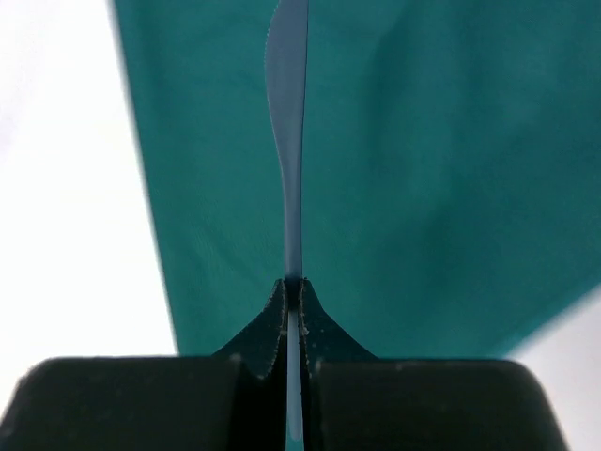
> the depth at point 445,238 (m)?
0.204
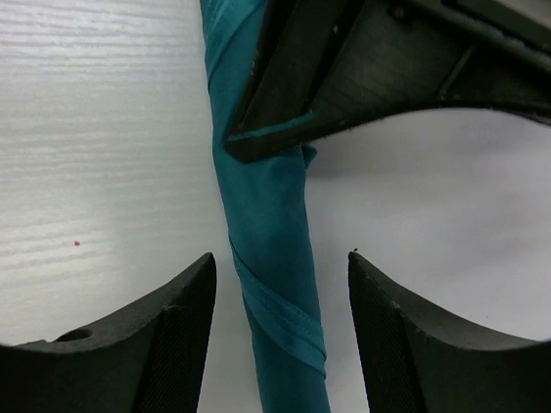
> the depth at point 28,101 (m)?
0.153
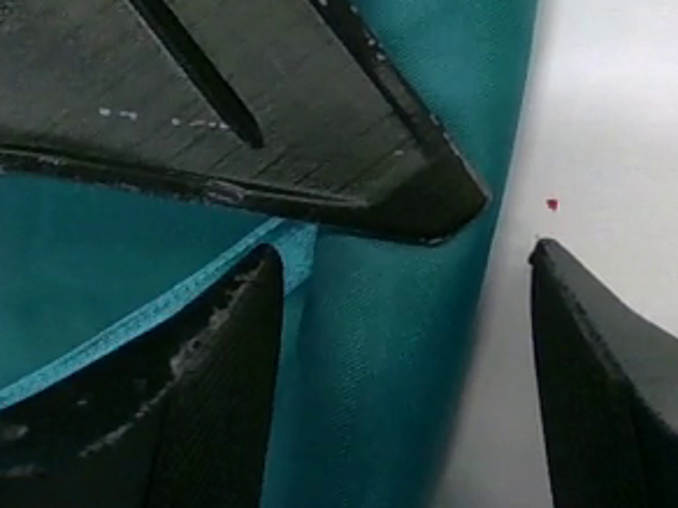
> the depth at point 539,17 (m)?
0.158
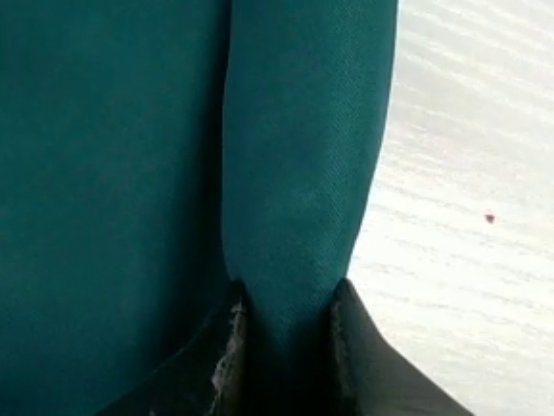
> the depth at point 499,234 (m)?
0.174
